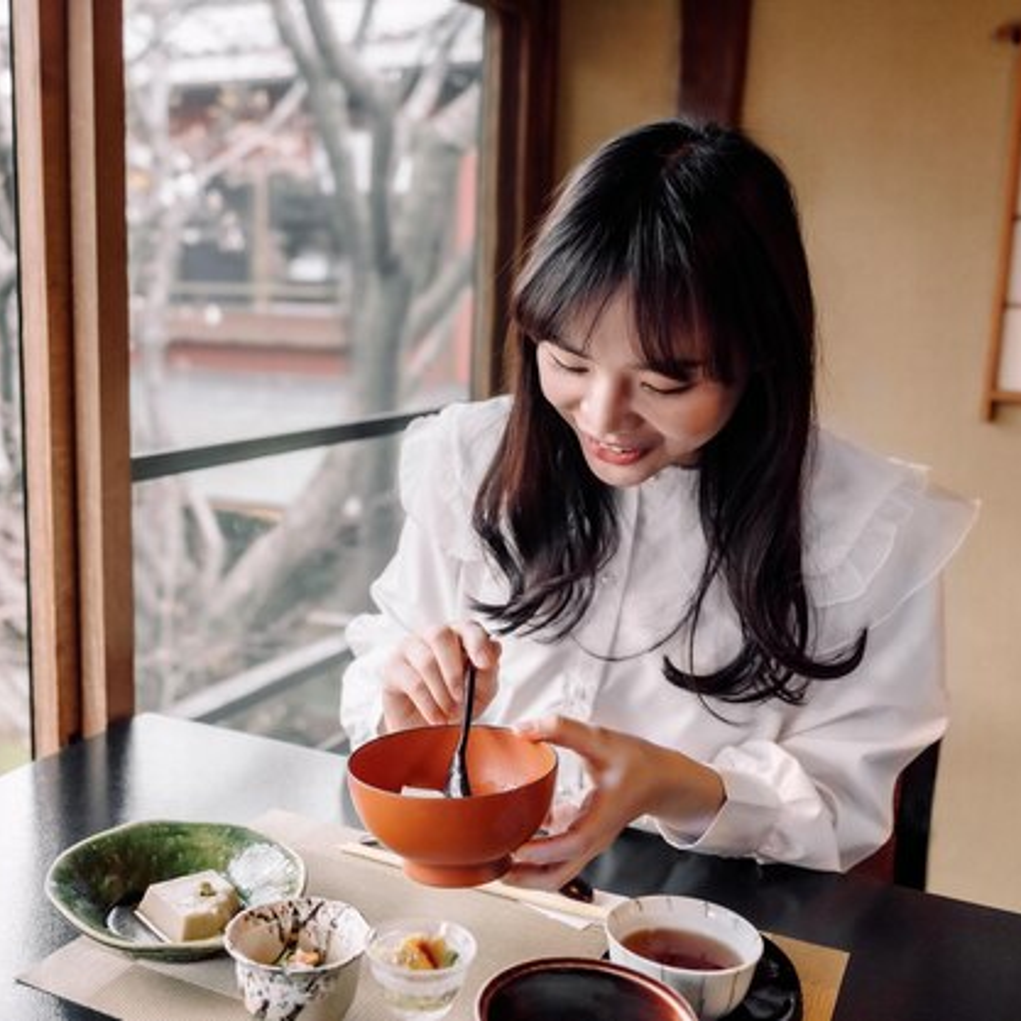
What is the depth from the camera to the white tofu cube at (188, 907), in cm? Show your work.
Edge pixels: (136, 907), (241, 907)
Real size across the line of sight ≈ 9.3 cm
Size in pixels = 241 - 136 = 105 px
Focal length ≈ 1210 px
Distance from the camera = focal length * real size / size in pixels = 1210 * 9.3 / 105 = 107.2 cm
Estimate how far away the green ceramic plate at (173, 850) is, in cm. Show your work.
Edge pixels: (44, 886), (305, 886)
Real size across the line of sight ≈ 25.5 cm
Size in pixels = 305 - 44 = 261 px
Distance from the camera = focal length * real size / size in pixels = 1210 * 25.5 / 261 = 118.2 cm
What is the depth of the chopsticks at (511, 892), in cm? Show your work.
Edge pixels: (339, 848), (612, 910)
Real size across the line of sight ≈ 26.7 cm
Size in pixels = sqrt((612 - 339)^2 + (910 - 848)^2) = 280 px
Distance from the camera = focal length * real size / size in pixels = 1210 * 26.7 / 280 = 115.4 cm
